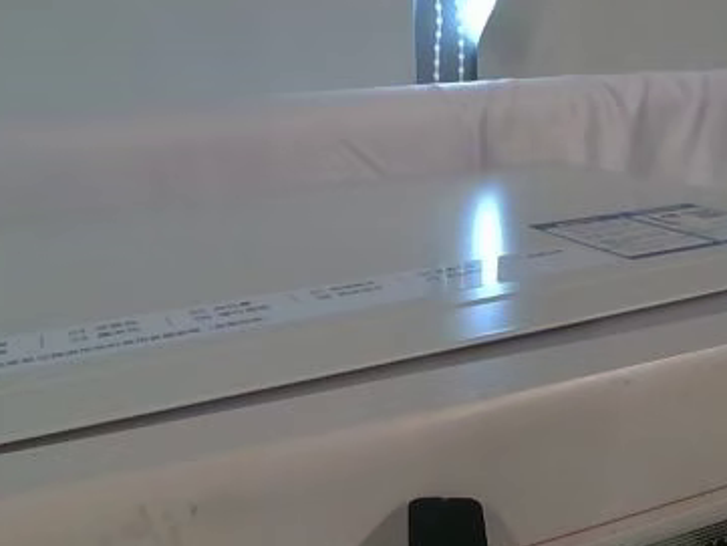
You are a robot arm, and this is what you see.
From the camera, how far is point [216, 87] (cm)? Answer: 70.9 cm
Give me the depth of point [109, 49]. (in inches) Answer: 26.4 in
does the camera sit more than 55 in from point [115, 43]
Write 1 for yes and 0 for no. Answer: 0
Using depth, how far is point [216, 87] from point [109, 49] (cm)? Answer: 9.4 cm
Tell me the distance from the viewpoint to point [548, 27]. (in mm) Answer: 793 mm
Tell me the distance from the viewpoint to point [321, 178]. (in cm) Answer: 50.3 cm
